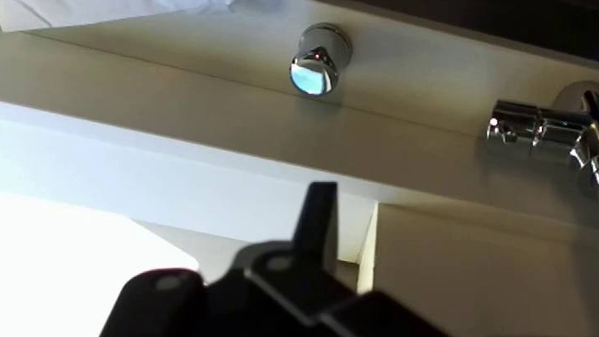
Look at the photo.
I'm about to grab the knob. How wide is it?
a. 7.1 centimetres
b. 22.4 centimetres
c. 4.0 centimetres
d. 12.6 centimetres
c. 4.0 centimetres
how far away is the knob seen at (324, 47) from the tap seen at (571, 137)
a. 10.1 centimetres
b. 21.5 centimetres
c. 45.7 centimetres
b. 21.5 centimetres
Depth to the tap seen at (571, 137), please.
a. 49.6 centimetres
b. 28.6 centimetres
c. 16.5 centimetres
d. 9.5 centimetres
a. 49.6 centimetres
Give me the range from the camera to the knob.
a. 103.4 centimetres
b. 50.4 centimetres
b. 50.4 centimetres
